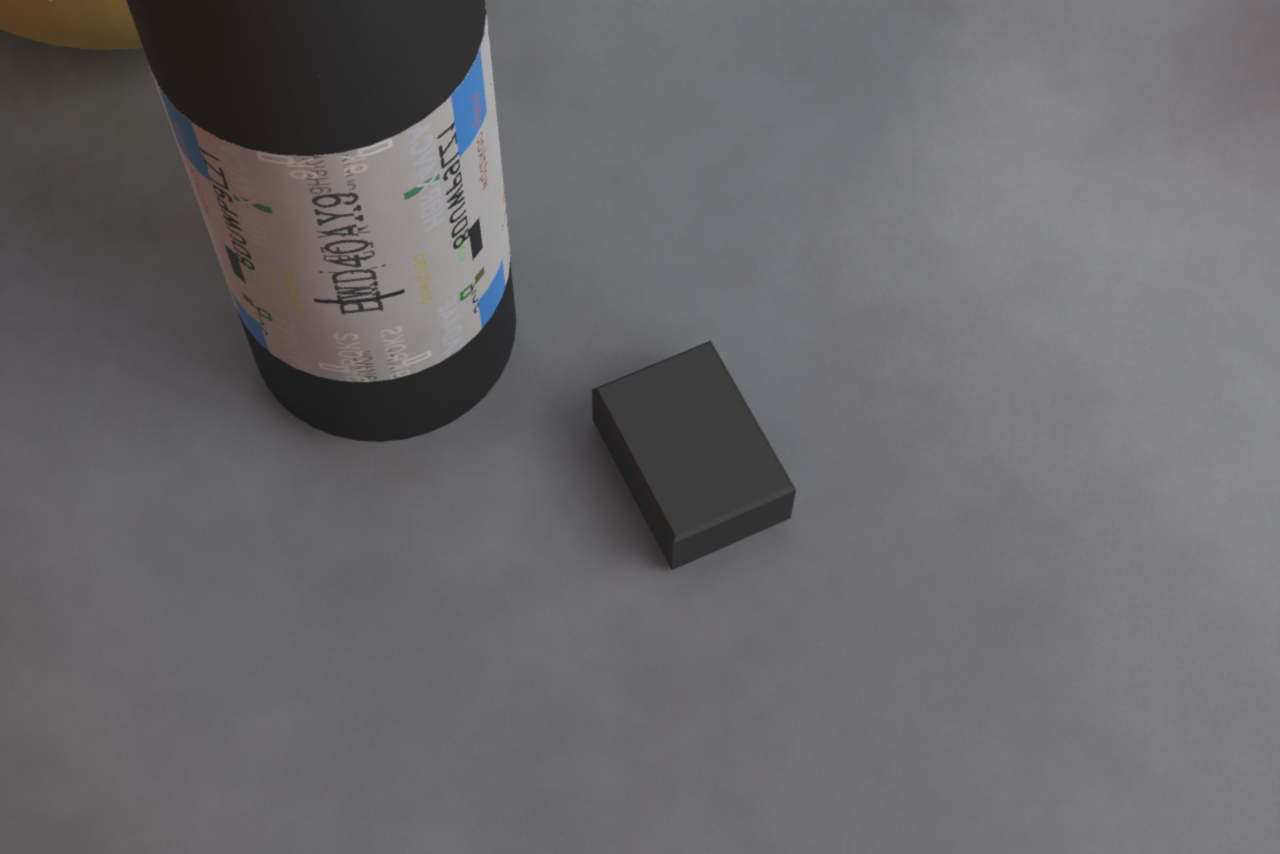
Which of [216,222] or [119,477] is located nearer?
[216,222]

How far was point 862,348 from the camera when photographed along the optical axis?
0.608 meters

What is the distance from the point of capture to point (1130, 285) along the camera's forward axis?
24.41 inches

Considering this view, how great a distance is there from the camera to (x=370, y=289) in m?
0.509

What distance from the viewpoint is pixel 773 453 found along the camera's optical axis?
563mm

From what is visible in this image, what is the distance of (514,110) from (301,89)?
227 millimetres

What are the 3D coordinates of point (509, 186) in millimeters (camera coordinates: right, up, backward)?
(-45, 84, -637)

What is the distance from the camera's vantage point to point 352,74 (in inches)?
16.89

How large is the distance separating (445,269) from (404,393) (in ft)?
0.197

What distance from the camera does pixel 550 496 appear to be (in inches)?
22.89

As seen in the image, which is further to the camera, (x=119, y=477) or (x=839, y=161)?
(x=839, y=161)

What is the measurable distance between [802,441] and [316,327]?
0.163m

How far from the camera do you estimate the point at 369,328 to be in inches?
20.76

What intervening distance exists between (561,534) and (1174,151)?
0.261 meters

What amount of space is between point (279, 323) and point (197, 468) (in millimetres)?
76

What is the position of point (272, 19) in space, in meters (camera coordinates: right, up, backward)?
(-0.082, 0.091, -0.407)

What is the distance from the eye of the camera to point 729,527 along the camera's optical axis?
0.560m

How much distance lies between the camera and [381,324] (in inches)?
20.72

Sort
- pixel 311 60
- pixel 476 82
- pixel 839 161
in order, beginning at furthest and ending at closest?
pixel 839 161
pixel 476 82
pixel 311 60

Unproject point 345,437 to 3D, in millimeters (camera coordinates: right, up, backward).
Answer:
(-95, -3, -590)

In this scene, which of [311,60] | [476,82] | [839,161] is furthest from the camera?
[839,161]

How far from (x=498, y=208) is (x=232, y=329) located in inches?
4.88

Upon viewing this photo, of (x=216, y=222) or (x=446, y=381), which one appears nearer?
(x=216, y=222)
